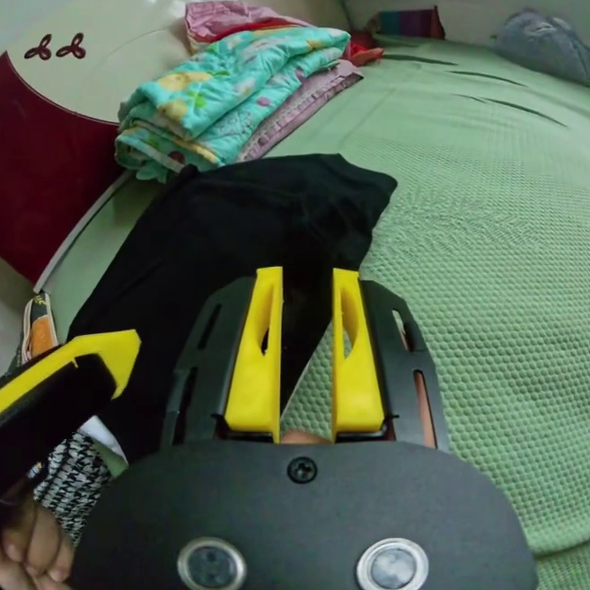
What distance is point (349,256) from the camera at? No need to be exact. Maybe 21 centimeters.
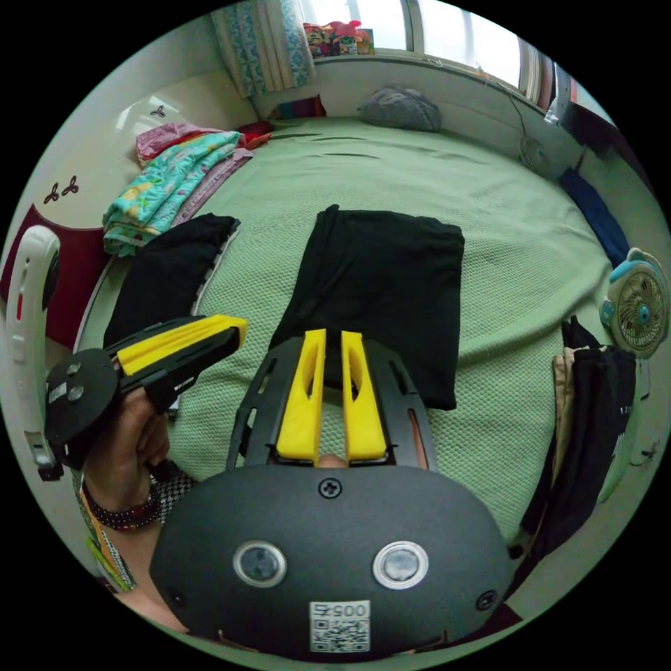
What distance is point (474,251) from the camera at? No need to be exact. Maybe 30 centimeters.
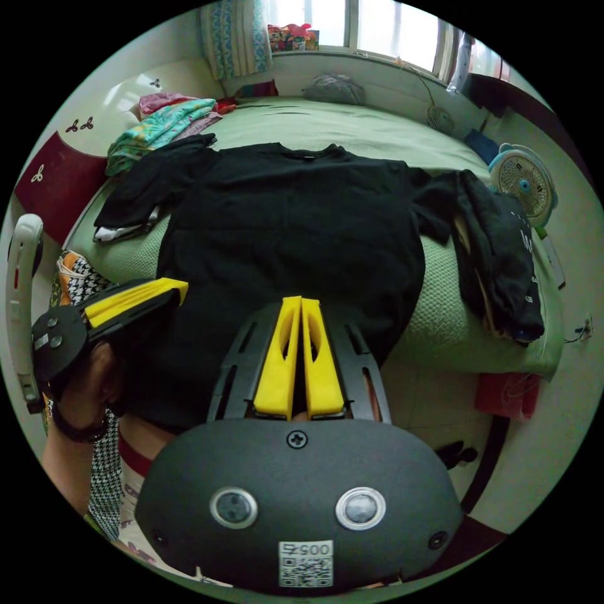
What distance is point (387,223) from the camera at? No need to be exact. Maybe 26 centimeters.
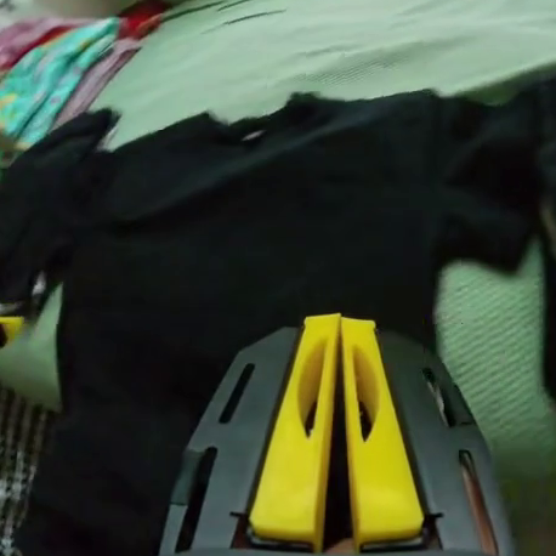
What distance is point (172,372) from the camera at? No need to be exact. Maybe 33 centimeters.
